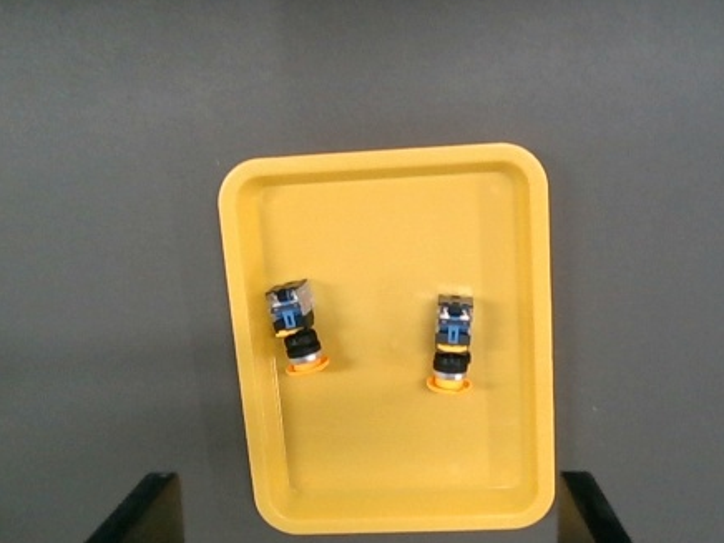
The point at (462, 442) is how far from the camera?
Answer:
57.9 cm.
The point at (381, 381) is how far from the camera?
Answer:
57.6 cm.
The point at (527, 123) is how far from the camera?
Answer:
51.9 cm.
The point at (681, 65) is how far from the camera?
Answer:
49.5 cm.
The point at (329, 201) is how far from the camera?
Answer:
54.8 cm.
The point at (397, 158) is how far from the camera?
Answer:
50.9 cm.
